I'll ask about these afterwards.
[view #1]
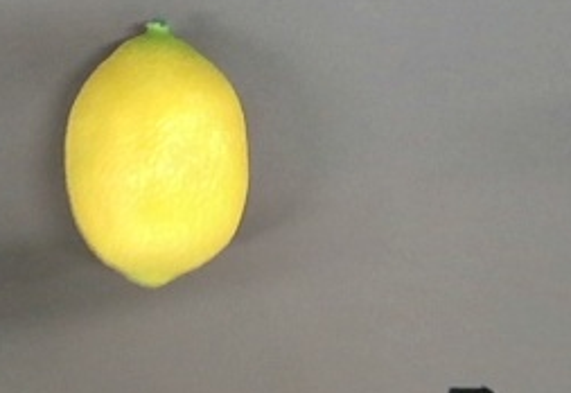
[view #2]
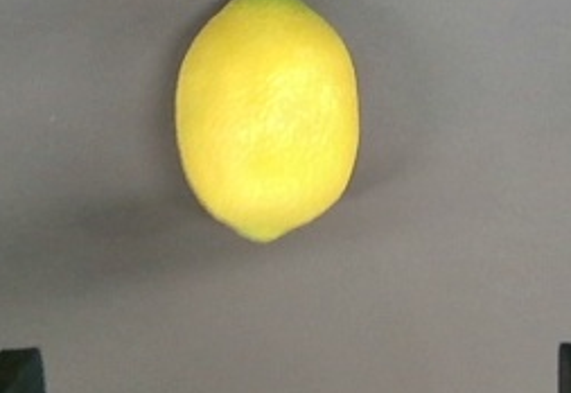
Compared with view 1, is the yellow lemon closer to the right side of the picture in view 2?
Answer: Yes
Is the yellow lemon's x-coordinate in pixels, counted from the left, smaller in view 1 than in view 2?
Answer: Yes
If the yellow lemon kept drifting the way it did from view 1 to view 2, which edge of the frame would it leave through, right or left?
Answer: Right
